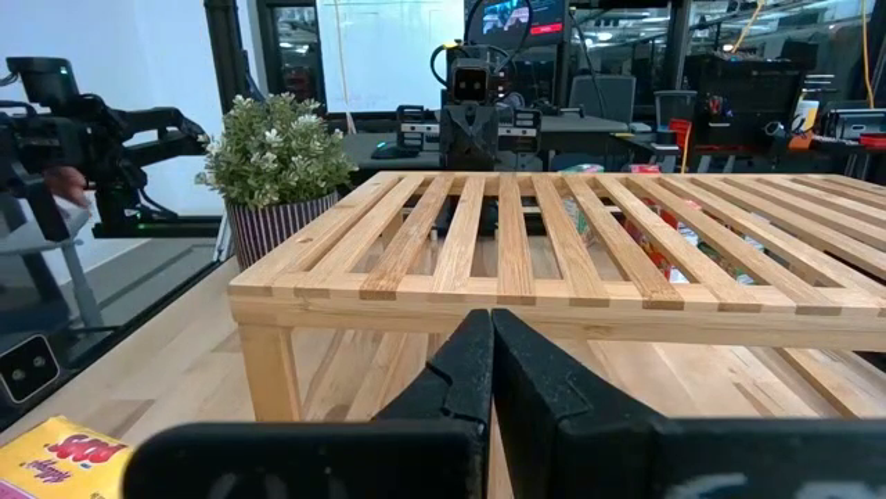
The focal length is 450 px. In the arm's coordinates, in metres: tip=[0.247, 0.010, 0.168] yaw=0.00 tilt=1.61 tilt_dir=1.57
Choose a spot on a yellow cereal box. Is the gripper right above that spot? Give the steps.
Yellow cereal box: pixel (62, 462)
Going straight down, the gripper lands at: (491, 393)
Gap right in the image ≈ -0.142 m
Gap up in the image ≈ 0.022 m, after correcting for the viewing angle (in raw pixels, the point is below the landing spot)
Image right, in the arm's axes = (cos(yaw), sin(yaw)) = (cos(0.00), sin(0.00)) = (1.000, 0.000)
Image up, in the arm's axes = (-sin(yaw), cos(yaw)) = (0.000, 1.000)
Move = gap right · image right + gap up · image up = -0.142 · (1.000, 0.000) + 0.022 · (0.000, 1.000) = (-0.142, 0.022) m
Goal = tip + move = (0.247, 0.010) + (-0.142, 0.022) = (0.105, 0.032) m
Length of the move = √((-0.142)² + 0.022²) = 0.144 m
Lined up (within 0.02 m)? 0.144 ≥ 0.02, so no
